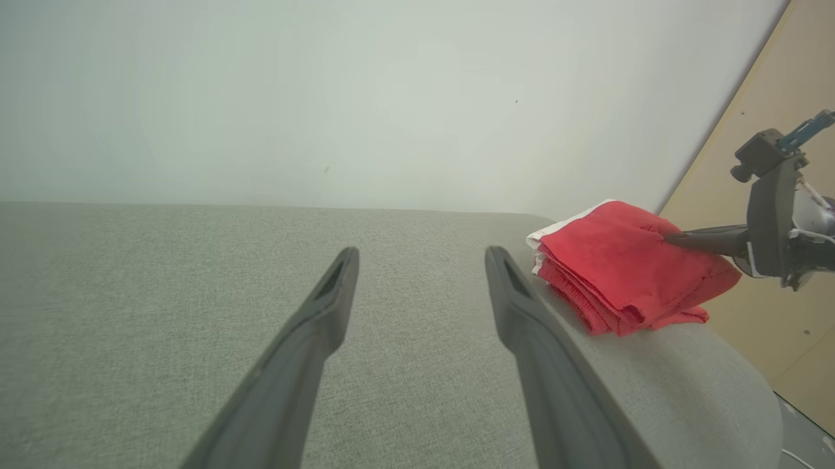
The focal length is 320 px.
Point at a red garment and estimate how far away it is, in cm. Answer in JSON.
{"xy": [636, 282], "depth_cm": 34.2}
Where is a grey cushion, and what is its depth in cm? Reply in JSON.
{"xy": [152, 290], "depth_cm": 23.4}
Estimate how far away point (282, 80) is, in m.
0.489
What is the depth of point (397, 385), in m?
0.229
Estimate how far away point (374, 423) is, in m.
0.203
